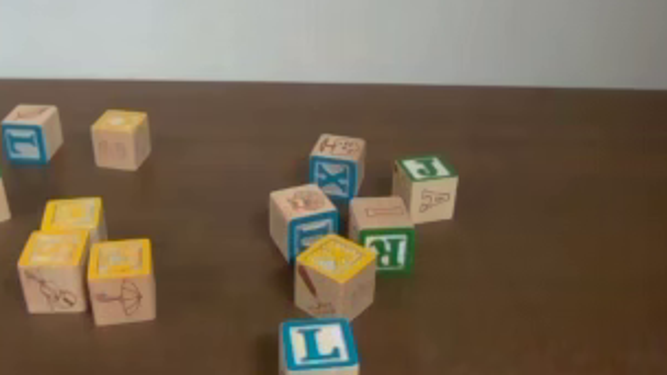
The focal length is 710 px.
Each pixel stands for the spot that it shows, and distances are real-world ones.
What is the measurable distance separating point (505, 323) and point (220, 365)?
0.146 metres

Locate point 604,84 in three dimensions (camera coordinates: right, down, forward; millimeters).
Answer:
(235, -91, 640)

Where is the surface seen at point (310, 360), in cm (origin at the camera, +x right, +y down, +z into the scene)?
(-1.0, 7.2, 30.0)

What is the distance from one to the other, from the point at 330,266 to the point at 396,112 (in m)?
0.252

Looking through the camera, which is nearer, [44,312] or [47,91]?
[44,312]

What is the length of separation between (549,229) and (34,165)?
0.348 m

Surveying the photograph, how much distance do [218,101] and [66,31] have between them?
14.9 cm

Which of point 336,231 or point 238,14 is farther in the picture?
point 238,14

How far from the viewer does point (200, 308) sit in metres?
0.370

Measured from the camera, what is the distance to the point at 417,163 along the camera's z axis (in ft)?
1.478

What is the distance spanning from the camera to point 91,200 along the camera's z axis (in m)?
0.396

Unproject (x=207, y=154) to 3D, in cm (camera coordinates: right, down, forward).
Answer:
(-9.2, -2.4, 51.1)

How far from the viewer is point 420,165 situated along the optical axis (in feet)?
1.470

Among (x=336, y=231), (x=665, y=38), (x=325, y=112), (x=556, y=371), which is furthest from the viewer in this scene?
(x=665, y=38)

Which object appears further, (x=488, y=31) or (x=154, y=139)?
(x=488, y=31)

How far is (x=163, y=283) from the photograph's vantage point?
384 mm

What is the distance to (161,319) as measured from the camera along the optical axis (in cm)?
36.2

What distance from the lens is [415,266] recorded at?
0.409 m

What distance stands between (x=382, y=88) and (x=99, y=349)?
36.4 centimetres

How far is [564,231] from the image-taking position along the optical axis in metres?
0.447

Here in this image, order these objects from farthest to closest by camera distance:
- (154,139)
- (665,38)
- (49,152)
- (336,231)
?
(665,38) → (154,139) → (49,152) → (336,231)

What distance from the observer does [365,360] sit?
344 mm

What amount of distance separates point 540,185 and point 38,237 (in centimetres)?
32.3
